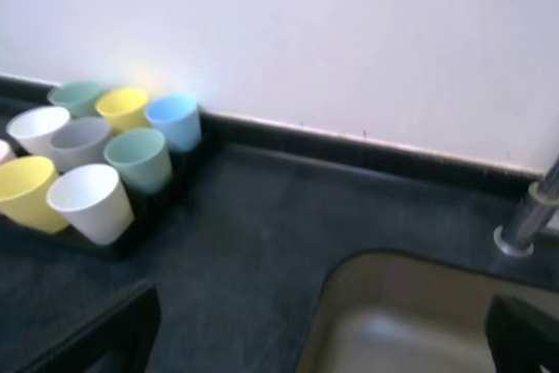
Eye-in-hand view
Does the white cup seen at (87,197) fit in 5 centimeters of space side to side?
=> no
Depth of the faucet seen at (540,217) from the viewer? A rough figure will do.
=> 38 centimeters
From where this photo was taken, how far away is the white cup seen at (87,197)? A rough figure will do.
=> 40 centimeters
